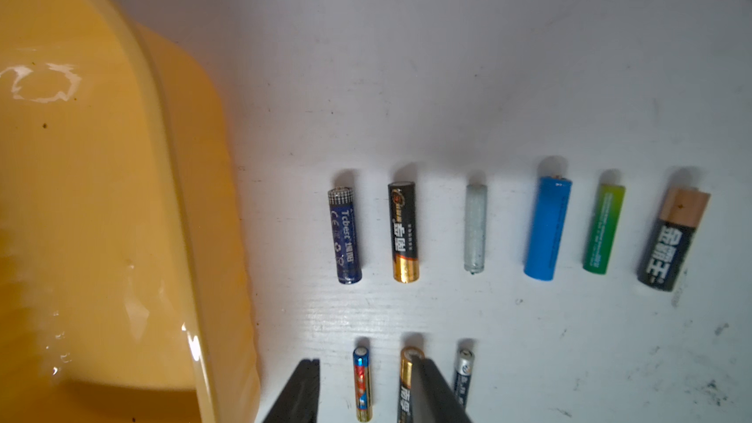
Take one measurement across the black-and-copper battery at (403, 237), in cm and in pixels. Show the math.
Physical size ≈ 4.9 cm
Edges: (401, 181), (406, 282)
Size in pixels = √((406 - 401)² + (282 - 181)²) = 101 px
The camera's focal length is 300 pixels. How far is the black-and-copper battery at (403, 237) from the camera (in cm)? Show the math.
Distance = focal length · physical size / size in pixels = 300 · 4.9 / 101 = 14.6 cm
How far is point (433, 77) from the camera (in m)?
0.145
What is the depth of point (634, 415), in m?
0.176
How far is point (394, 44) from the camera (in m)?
0.144
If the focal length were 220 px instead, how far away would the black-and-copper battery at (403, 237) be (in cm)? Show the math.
Distance = focal length · physical size / size in pixels = 220 · 4.9 / 101 = 10.7 cm
